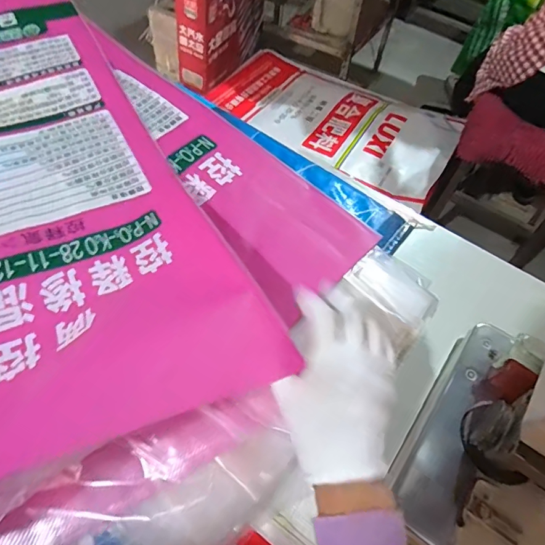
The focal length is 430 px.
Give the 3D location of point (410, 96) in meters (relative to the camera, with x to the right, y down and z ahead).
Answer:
(0.568, -0.726, 1.752)

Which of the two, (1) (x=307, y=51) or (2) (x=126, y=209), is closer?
(2) (x=126, y=209)

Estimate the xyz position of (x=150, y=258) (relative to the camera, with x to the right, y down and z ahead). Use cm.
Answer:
(-13.3, -1.6, 46.4)

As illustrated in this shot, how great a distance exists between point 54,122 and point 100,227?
0.211 meters

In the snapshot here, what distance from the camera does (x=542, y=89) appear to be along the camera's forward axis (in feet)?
3.169

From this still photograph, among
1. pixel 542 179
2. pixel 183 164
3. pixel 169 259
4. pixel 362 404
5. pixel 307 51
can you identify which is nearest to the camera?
pixel 362 404

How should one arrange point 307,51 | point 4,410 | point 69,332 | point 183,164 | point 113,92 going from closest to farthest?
point 4,410, point 69,332, point 183,164, point 113,92, point 307,51

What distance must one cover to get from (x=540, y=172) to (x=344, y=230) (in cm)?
84.4

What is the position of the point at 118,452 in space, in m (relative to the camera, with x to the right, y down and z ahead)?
(-0.139, 0.162, 0.382)

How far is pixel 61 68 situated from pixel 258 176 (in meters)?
0.363

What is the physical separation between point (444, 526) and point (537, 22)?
1067 mm

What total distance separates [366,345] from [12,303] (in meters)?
0.344

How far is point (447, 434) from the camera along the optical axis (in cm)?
40.9

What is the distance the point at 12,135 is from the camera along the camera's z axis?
57.4 cm

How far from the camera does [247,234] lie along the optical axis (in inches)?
20.19

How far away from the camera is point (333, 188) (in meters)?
0.615

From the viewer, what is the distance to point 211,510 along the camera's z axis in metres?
0.385

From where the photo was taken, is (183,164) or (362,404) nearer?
(362,404)

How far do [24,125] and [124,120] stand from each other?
13.4 cm

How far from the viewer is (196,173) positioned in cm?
56.1

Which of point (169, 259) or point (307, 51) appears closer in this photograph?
point (169, 259)

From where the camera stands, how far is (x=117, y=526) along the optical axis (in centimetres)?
37.8

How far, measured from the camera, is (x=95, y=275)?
455mm
